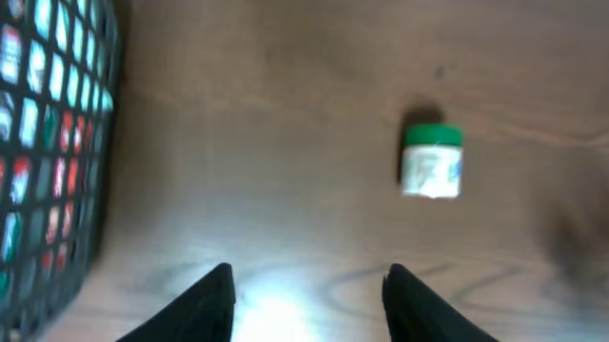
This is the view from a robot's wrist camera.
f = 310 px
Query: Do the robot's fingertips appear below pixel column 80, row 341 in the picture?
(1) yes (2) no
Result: (2) no
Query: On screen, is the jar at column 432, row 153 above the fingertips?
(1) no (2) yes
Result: (2) yes
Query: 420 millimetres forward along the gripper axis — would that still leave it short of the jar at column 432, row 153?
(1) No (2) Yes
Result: (1) No
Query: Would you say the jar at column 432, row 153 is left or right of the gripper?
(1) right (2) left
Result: (1) right
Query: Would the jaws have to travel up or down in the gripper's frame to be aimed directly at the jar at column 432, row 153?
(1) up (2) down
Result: (2) down
